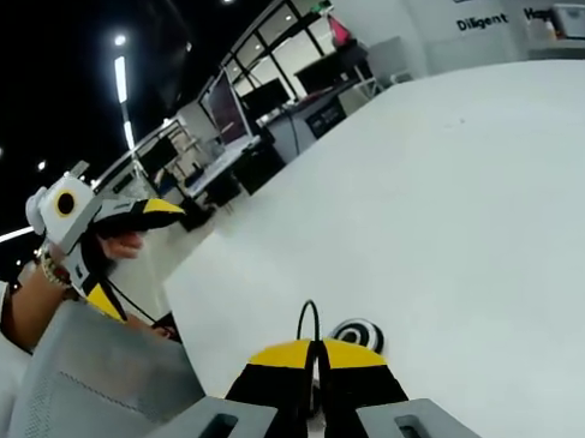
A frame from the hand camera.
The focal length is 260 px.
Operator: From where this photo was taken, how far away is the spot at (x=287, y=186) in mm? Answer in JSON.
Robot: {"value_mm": 583}
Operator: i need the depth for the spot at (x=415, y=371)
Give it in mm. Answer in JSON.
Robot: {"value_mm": 141}
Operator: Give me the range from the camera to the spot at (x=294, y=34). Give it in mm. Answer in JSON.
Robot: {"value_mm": 3066}
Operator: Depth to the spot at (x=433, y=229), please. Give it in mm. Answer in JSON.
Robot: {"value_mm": 237}
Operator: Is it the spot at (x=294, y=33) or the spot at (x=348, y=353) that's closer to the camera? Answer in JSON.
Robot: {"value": "spot at (x=348, y=353)"}
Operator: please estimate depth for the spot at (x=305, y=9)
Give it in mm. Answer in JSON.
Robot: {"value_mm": 2639}
